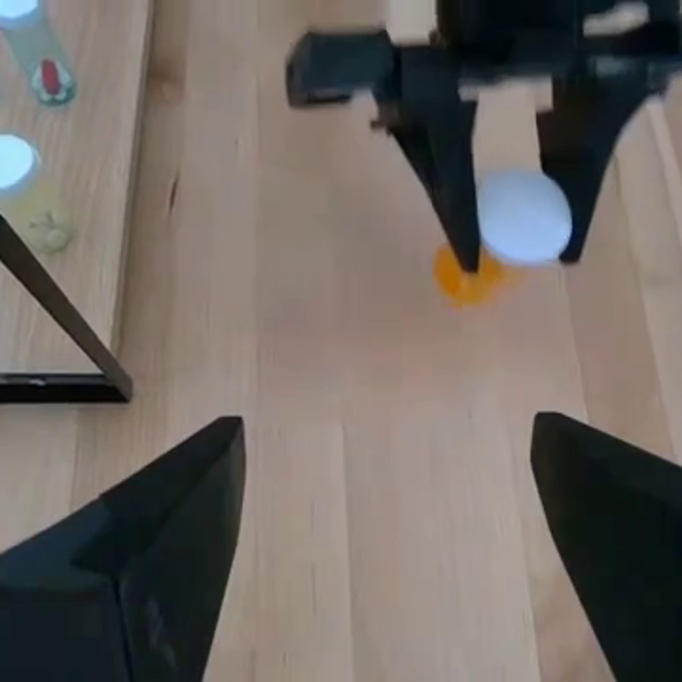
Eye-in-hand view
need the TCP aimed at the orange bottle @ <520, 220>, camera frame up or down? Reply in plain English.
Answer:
Judging by the wrist camera, the tool tip reaches alignment with the orange bottle @ <520, 220> by moving up.
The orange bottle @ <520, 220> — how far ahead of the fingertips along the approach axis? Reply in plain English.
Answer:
The fingertips would draw level with the orange bottle @ <520, 220> after a forward move of 16.8 centimeters.
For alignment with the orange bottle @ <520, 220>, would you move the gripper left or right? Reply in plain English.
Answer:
In this image, the orange bottle @ <520, 220> sits on the gripper's right.
